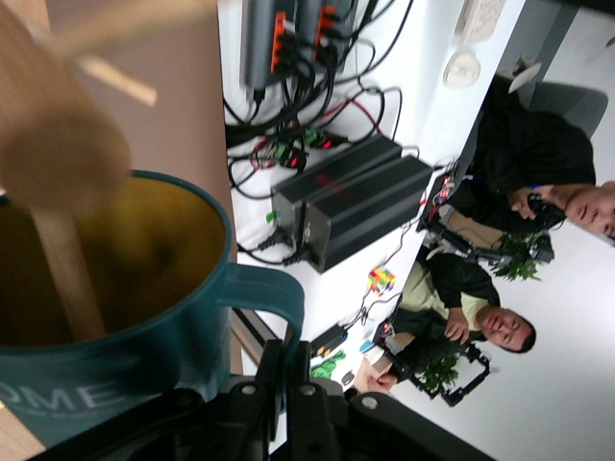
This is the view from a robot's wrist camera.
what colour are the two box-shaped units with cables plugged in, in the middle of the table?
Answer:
They're black or dark grey.
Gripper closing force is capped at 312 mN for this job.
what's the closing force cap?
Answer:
312 mN
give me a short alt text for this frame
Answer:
Wrist-camera view of a mug, cabled electronics and two people
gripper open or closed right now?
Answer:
The black jaws at the bottom edge look closed or nearly closed.
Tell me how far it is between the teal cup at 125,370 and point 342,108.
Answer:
53.4cm.
